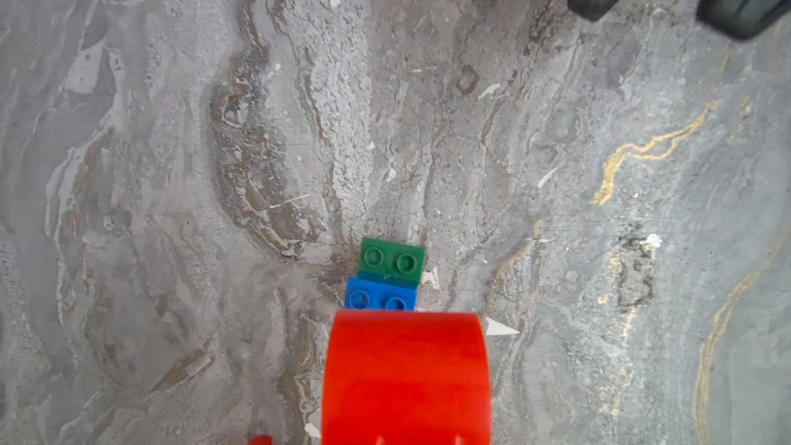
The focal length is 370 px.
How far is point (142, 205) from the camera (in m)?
0.232
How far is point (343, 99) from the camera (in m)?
0.211
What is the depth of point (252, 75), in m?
0.216
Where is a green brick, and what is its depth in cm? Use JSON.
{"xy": [391, 261], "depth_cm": 18.4}
